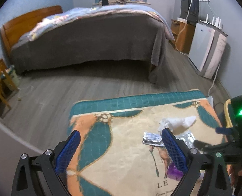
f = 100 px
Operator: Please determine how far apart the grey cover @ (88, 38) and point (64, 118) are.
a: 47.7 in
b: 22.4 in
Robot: b
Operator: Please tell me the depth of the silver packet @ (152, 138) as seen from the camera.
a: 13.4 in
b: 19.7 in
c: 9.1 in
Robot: c
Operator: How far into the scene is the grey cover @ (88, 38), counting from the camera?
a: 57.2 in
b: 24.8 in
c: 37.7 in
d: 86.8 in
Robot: b
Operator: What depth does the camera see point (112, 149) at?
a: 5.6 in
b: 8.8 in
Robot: b
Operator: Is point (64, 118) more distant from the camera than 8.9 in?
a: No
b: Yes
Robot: b
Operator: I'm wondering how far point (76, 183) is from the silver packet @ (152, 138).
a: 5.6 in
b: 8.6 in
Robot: b
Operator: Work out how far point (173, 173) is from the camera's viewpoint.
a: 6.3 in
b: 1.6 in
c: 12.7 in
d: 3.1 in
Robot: a
